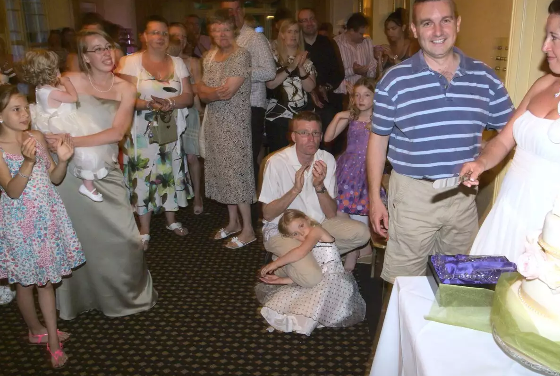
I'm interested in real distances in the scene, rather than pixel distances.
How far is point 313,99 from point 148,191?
1.64 meters

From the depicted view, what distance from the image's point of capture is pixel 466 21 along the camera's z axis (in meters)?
3.49

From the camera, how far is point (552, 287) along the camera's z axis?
3.39ft

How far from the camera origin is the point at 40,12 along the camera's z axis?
8.30 m

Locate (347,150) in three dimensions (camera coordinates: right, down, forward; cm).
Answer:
(44, -24, 330)

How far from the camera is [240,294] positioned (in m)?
3.15

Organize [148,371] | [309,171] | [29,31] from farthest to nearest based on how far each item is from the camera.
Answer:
1. [29,31]
2. [309,171]
3. [148,371]

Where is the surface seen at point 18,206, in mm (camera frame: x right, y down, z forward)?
(-1183, 83, 2316)

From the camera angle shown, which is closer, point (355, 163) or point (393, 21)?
point (355, 163)

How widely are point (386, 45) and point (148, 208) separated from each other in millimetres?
3088

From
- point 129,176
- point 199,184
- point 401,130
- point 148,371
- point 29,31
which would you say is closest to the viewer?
point 401,130

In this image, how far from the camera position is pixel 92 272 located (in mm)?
2785

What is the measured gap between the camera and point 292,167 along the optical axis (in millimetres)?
3060

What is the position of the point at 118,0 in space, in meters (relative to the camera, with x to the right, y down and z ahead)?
(-3.40, -3.97, 10.70)

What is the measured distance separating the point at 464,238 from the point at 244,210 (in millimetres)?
1996

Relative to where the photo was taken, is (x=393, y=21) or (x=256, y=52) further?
(x=393, y=21)

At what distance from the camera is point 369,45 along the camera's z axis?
5.30 meters

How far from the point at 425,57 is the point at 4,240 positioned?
2013 millimetres

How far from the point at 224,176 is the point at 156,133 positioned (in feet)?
1.90

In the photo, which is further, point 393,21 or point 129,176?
point 393,21

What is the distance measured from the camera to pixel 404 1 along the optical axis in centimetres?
577

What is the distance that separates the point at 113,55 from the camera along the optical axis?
8.89ft

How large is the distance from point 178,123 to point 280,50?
105cm
